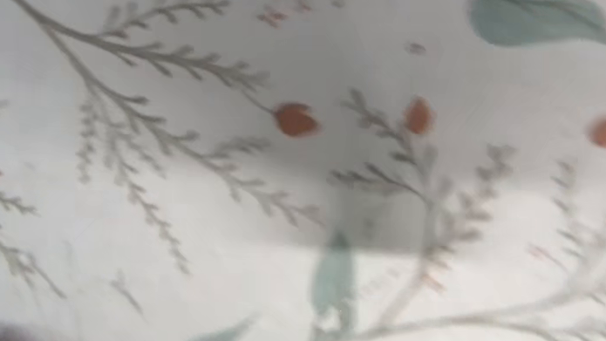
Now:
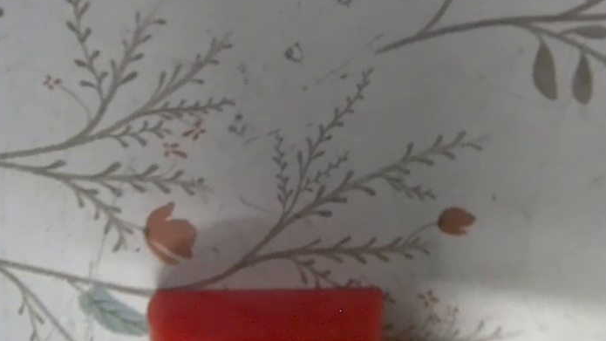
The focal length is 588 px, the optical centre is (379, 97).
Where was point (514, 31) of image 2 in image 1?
out of view
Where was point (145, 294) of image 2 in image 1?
out of view
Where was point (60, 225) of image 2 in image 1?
out of view
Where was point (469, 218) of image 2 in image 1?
out of view
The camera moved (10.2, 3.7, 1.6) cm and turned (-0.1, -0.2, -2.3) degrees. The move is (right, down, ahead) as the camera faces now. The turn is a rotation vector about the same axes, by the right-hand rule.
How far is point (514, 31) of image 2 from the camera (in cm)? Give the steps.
Same point in image 1: out of view, so can't triangulate
Depth ≈ 11.2 cm
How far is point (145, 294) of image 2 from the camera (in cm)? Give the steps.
Same point in image 1: out of view, so can't triangulate
Depth ≈ 12.4 cm
